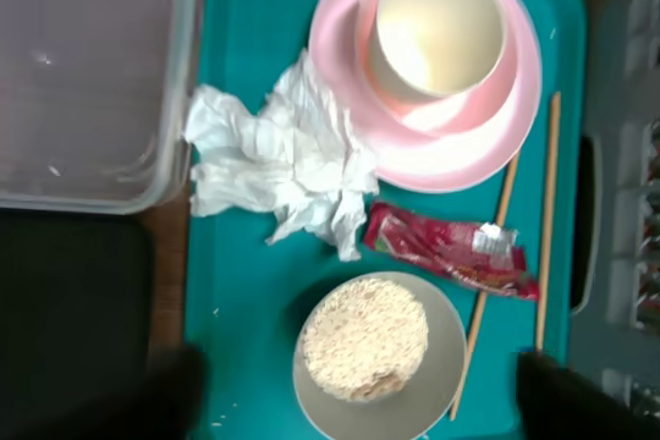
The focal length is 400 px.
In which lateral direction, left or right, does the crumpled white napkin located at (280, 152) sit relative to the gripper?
left

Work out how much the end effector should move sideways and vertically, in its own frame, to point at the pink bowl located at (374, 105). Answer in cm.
0.9cm to the right, 2.5cm up

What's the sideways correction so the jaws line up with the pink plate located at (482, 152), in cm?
9.7cm to the right

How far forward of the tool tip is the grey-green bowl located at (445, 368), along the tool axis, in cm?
14.7cm

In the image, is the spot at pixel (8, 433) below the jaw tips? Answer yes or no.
yes

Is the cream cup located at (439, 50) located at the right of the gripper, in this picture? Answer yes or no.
yes

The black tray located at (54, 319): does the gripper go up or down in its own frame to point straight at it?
down

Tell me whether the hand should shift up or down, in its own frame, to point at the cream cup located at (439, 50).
up

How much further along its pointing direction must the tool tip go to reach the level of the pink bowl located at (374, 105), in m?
0.199m

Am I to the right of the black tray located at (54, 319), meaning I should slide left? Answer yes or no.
yes

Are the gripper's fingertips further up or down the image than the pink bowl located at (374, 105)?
down

